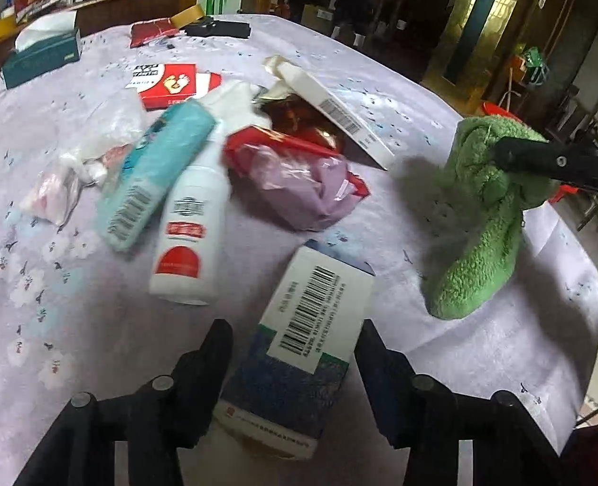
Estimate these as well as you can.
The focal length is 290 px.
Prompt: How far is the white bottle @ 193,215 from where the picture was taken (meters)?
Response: 0.118 m

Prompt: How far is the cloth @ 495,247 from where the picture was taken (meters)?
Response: 0.136 m

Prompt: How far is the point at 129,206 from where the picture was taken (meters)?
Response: 0.110 m

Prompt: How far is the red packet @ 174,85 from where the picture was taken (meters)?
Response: 0.220 m

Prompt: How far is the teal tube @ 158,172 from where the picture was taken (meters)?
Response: 0.112 m

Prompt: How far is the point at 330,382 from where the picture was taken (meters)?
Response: 0.089 m

